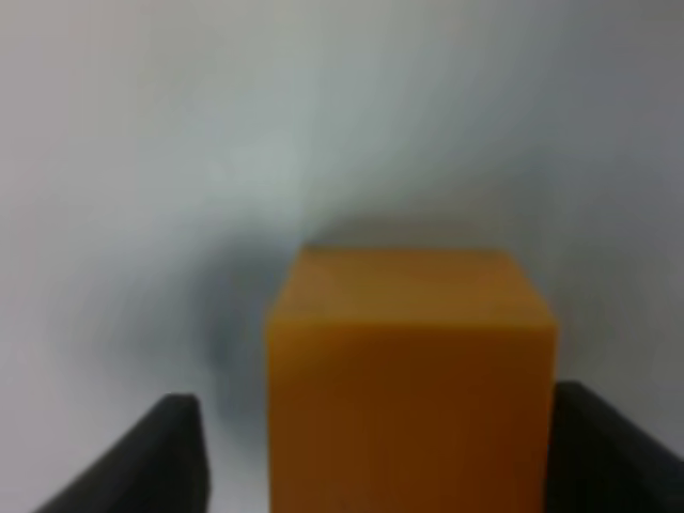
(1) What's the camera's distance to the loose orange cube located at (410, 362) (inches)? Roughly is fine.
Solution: 4 in
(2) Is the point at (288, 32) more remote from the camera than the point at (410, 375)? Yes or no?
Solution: yes
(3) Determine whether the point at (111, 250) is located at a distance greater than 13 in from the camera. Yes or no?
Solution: no
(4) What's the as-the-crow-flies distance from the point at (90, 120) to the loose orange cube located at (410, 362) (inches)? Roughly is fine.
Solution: 3 in
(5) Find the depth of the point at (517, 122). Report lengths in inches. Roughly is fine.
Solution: 5 in
